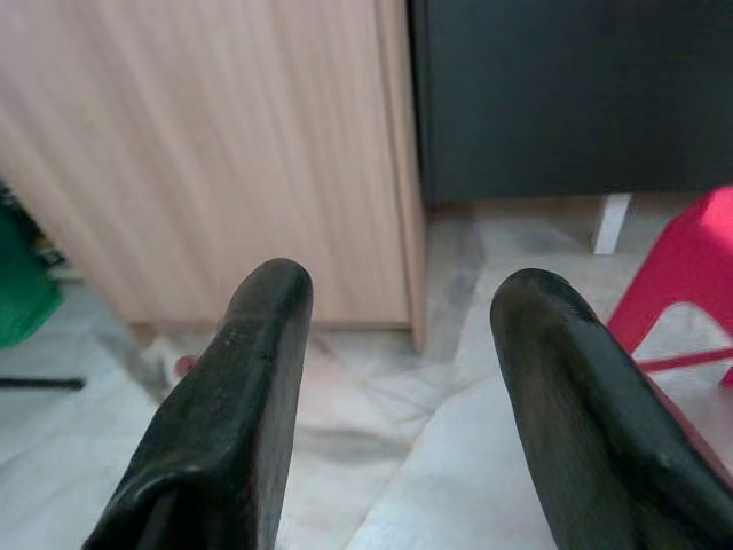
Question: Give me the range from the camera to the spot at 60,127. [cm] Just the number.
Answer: 60.8

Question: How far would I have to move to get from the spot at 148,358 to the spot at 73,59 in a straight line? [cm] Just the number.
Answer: 60.0

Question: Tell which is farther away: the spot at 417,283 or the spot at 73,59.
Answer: spot at 417,283

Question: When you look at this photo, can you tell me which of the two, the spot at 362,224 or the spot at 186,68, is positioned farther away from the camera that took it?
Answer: spot at 362,224

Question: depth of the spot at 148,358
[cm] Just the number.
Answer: 95.0

